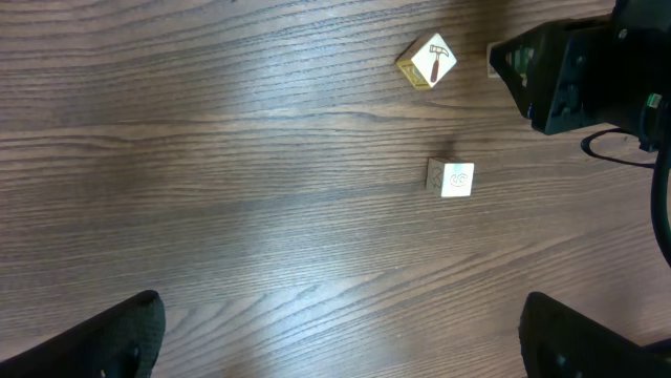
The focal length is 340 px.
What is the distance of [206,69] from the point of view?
0.828 feet

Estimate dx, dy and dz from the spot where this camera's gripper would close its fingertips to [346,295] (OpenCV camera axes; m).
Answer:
(0.011, 0.071, 0.243)

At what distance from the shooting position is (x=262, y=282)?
0.310m

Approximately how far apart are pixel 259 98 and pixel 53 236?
0.615 ft

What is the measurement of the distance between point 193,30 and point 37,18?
94 millimetres

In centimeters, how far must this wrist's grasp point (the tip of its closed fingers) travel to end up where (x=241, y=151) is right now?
20.5

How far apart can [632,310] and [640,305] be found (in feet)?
0.042

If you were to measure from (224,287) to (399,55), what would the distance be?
0.253m

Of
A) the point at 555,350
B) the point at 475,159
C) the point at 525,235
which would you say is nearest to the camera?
the point at 555,350

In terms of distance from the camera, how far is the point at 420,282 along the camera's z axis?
14.11 inches

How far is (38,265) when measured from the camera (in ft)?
0.842

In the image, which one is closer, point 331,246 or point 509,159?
point 331,246

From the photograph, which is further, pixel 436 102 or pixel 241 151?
pixel 436 102

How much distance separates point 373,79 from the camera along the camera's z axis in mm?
288

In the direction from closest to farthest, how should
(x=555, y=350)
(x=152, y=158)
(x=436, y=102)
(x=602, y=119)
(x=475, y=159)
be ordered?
(x=555, y=350) < (x=602, y=119) < (x=152, y=158) < (x=436, y=102) < (x=475, y=159)

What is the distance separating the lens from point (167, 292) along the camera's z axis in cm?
28.9

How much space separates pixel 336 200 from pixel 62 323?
245 mm

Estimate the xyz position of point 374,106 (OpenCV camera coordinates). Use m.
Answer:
(0.033, -0.072, 0.294)

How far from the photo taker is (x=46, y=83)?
9.02 inches

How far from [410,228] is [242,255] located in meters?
0.161

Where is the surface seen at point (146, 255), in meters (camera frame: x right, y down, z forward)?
(-0.156, 0.054, 0.277)

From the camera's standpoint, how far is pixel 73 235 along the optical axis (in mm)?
258

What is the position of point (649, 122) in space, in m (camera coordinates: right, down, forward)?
(0.175, -0.038, 0.189)

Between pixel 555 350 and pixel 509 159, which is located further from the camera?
pixel 509 159

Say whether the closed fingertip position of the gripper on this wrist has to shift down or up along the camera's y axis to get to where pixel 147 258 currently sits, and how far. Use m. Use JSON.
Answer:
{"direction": "down", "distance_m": 0.023}

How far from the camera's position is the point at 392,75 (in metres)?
0.291

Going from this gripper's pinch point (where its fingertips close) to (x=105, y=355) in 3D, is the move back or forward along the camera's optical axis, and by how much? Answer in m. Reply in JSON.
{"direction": "back", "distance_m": 0.027}
